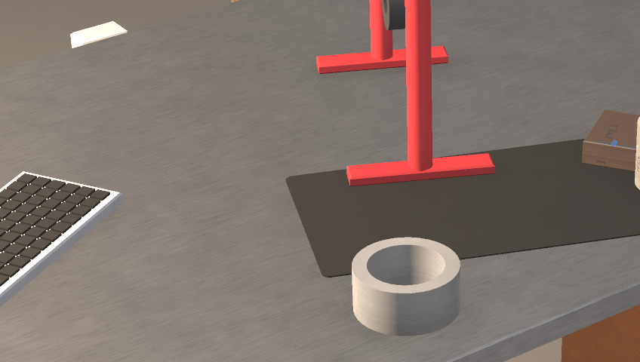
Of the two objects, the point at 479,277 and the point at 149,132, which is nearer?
the point at 479,277

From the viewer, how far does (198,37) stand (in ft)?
8.065

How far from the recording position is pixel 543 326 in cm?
184.3

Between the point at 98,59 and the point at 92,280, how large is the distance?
536 mm

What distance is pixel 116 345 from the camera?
183.4 centimetres

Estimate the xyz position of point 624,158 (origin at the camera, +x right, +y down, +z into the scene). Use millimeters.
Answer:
(332, -24, 2091)

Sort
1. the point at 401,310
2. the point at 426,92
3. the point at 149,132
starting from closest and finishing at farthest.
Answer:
the point at 401,310 → the point at 426,92 → the point at 149,132

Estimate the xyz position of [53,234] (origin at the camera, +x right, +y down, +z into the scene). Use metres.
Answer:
(-0.276, 0.055, 1.992)

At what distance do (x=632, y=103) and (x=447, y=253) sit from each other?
475 mm

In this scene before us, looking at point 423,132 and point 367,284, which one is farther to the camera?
point 423,132

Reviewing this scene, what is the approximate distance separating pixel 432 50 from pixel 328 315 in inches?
23.32

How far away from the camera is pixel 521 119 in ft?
7.279

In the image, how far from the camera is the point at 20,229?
200.3 cm

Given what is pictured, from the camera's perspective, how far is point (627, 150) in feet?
6.840

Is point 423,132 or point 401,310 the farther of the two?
point 423,132

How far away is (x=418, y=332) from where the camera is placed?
71.93 inches

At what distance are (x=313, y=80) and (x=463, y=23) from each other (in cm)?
24.7

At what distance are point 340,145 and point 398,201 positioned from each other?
5.97 inches

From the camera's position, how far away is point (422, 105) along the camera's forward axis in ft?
6.731

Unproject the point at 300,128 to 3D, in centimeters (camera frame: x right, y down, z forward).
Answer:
(-2.3, -6.1, 222.0)

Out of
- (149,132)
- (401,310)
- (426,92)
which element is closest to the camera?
(401,310)

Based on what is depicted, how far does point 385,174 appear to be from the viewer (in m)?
2.086

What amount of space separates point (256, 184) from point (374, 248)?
26.5 cm
